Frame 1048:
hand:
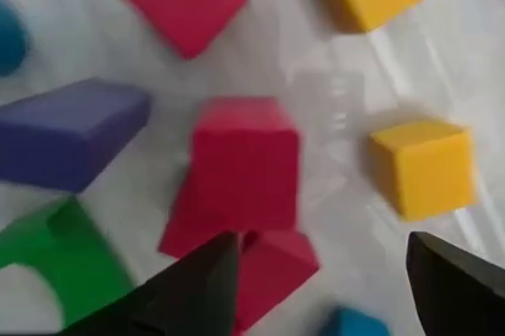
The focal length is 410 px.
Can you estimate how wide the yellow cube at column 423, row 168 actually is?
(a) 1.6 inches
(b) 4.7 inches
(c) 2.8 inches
a
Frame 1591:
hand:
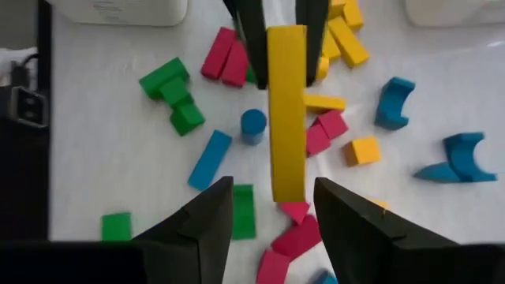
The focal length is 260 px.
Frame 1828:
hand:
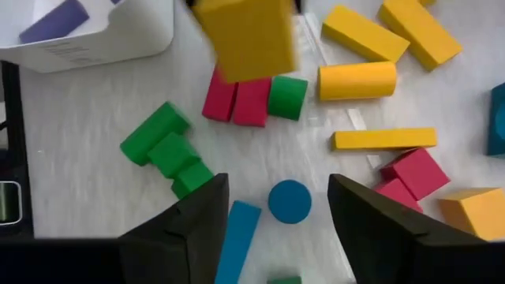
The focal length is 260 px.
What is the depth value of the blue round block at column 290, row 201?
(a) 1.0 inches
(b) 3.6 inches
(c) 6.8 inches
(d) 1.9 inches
c
